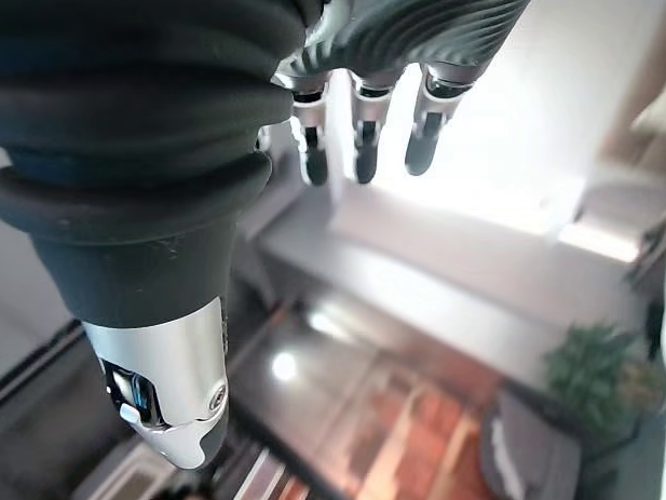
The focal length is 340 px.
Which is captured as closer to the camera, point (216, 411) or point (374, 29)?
point (374, 29)

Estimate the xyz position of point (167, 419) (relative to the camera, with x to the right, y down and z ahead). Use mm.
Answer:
(-43, 44, 85)

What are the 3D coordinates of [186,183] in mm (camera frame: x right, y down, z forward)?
(-26, -12, 60)

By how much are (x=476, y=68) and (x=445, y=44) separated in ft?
0.097

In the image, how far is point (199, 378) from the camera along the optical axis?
83mm

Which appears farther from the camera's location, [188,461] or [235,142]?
[188,461]

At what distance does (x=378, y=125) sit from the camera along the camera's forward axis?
127 millimetres

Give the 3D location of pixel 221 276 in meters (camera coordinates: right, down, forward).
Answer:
(-0.027, 0.007, 0.081)

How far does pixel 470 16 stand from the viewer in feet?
0.220

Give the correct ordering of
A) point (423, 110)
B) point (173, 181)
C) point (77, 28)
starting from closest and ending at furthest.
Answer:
point (77, 28), point (173, 181), point (423, 110)

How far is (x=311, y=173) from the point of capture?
209mm

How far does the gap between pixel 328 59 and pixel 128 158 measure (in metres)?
0.052

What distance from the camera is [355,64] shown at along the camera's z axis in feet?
0.257

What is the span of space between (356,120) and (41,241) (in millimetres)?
102

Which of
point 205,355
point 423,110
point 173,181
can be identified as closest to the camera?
point 173,181

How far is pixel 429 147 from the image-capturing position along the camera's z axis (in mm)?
173

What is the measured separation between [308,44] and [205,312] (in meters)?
0.061

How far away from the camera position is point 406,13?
6.3 cm

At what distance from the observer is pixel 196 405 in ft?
0.293

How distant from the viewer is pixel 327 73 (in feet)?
0.347

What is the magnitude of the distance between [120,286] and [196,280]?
0.048 ft

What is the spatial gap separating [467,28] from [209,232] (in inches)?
2.58

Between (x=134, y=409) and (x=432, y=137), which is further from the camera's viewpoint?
(x=432, y=137)
